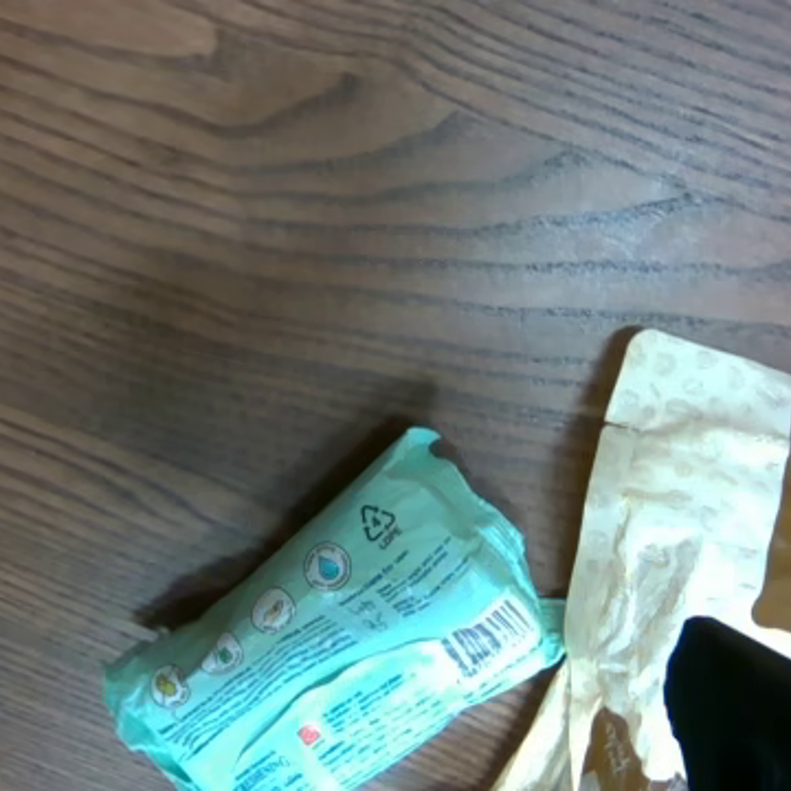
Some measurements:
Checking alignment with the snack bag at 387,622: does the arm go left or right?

right

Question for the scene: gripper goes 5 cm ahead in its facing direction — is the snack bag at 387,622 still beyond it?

yes

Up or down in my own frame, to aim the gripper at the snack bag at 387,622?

down

